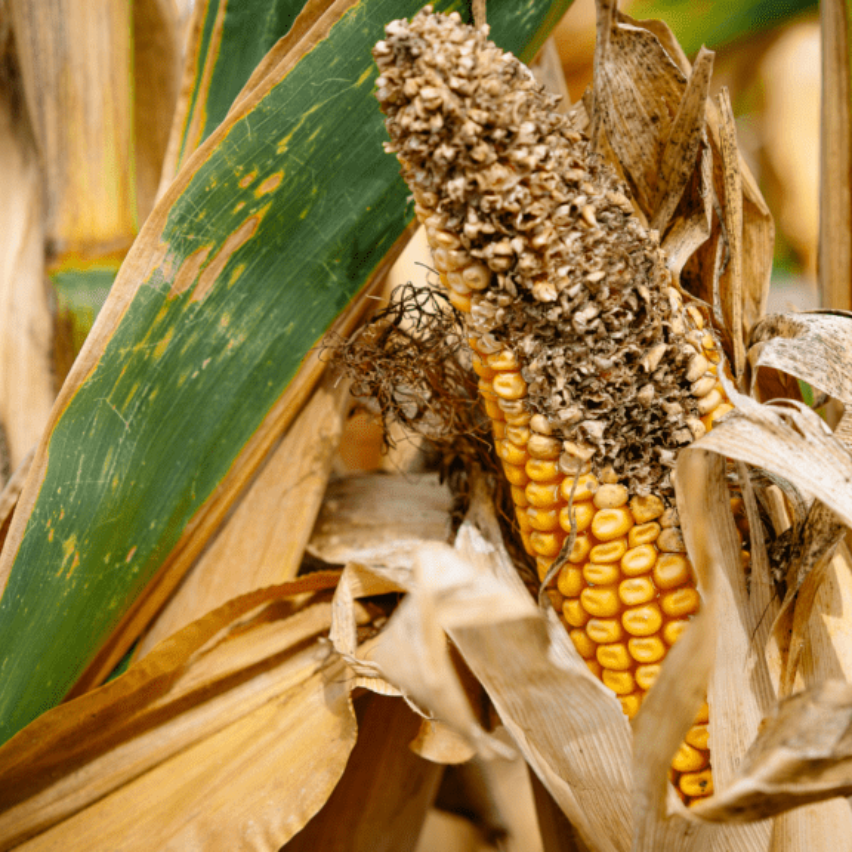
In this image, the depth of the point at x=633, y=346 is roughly 0.206 meters.
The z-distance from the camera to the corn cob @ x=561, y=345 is 0.206 meters.
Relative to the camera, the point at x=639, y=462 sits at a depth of 0.212 meters.
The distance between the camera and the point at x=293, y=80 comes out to 0.230 meters.
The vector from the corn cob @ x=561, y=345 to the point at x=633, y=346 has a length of 0.017 meters.
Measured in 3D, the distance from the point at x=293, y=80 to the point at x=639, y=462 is 0.132 meters.
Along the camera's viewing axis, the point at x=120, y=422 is 0.235 meters out.
